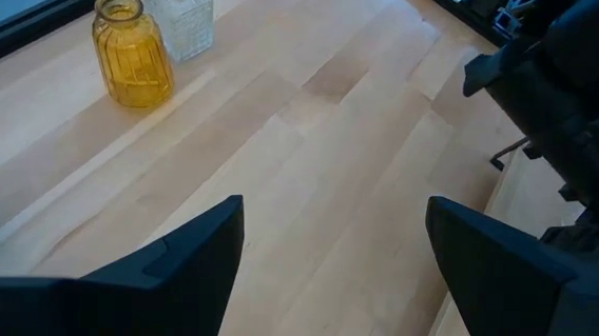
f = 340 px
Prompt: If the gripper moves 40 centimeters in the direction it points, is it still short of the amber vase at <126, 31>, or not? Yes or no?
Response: no

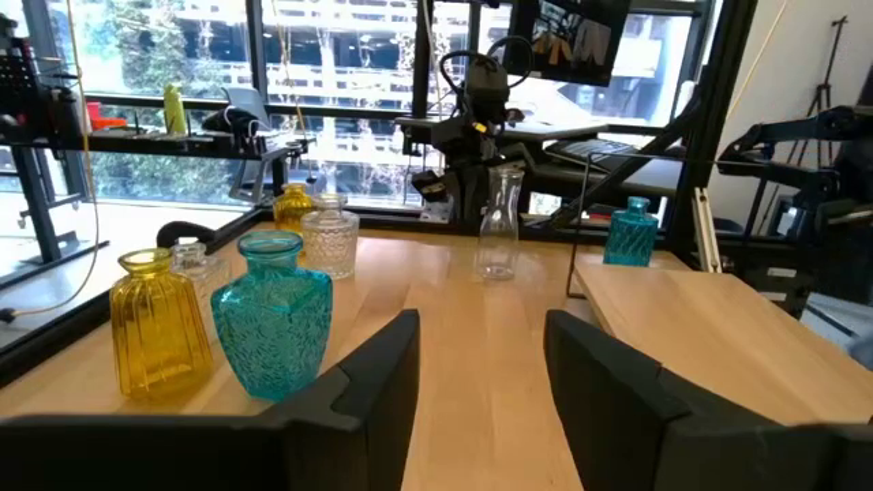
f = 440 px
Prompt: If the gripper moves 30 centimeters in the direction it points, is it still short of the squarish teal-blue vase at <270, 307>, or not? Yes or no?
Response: no

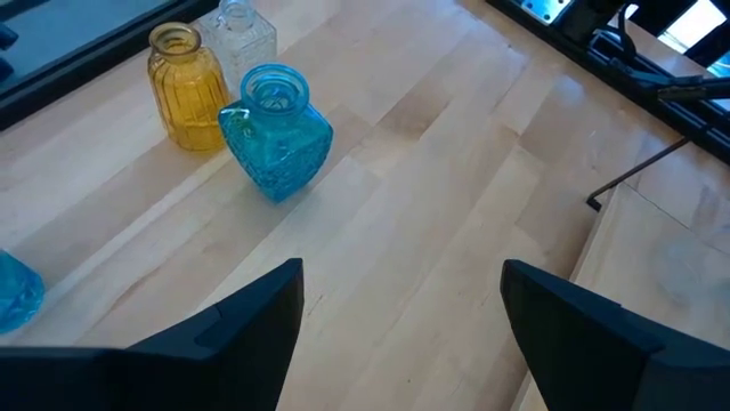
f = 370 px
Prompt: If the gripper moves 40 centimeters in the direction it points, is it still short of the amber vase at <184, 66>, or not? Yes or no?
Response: no

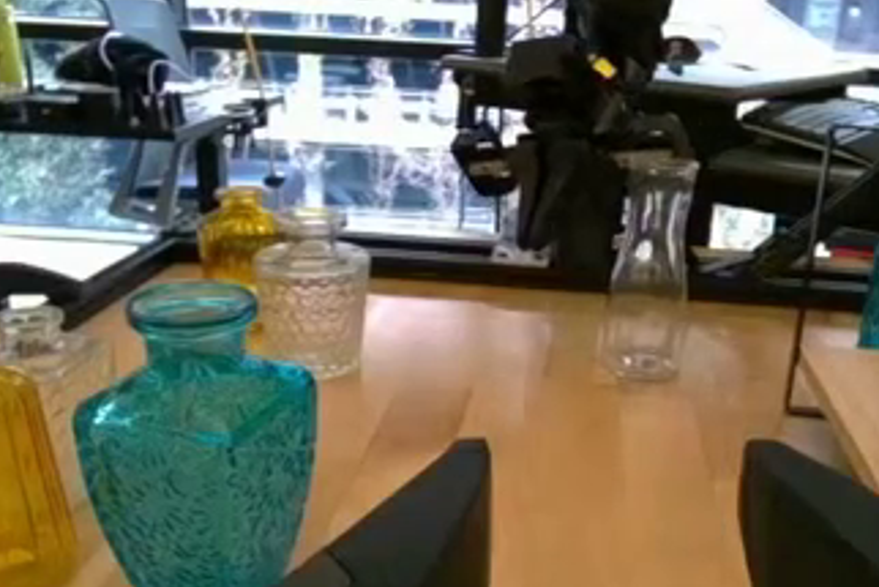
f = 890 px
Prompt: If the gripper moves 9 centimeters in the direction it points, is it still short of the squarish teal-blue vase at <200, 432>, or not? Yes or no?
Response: yes

